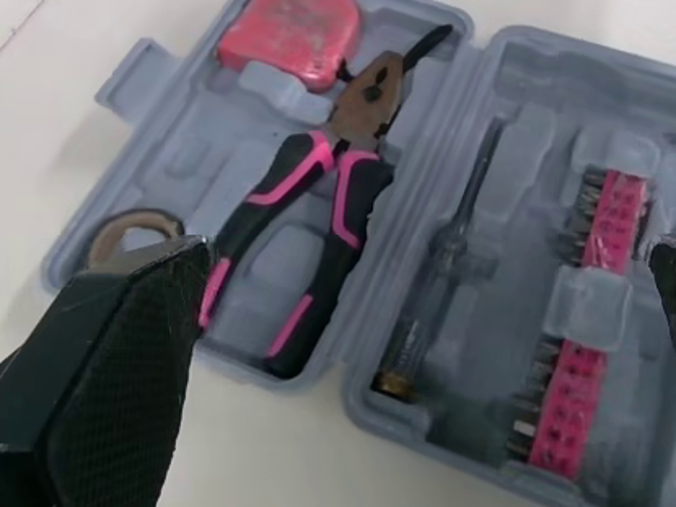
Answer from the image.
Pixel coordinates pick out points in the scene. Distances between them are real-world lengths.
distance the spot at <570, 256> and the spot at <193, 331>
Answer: 19.6 cm
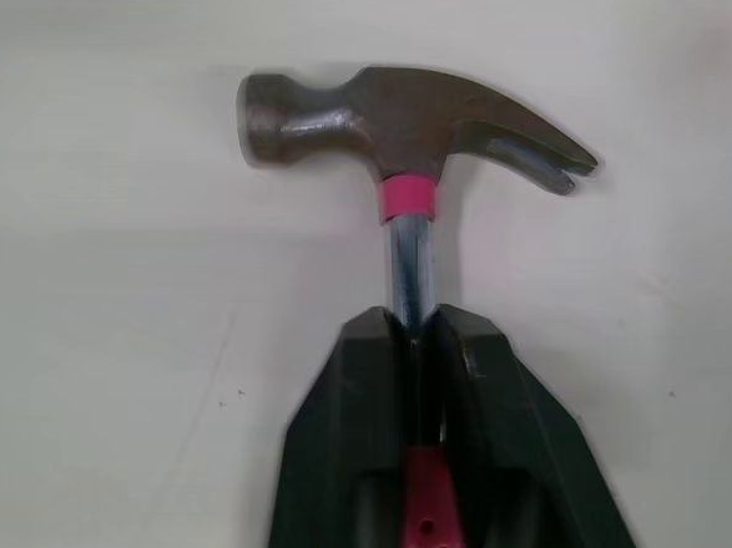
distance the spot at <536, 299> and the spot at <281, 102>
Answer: 6.9 cm
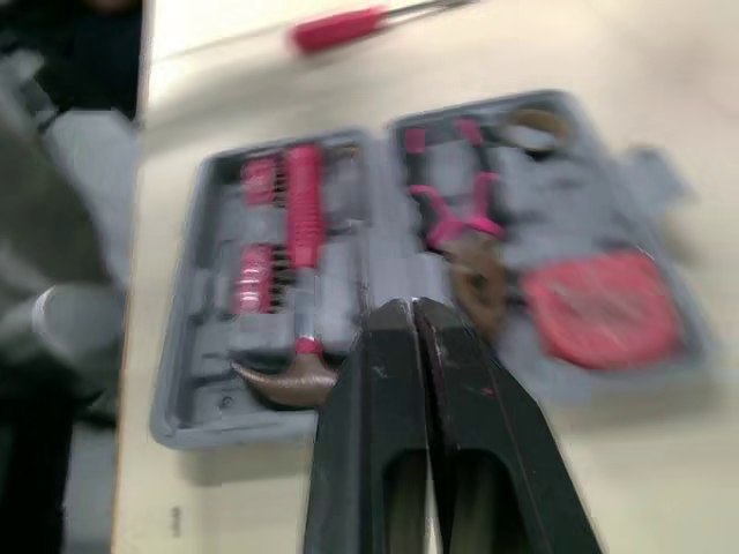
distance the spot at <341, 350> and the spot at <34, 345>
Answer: 25.9 cm
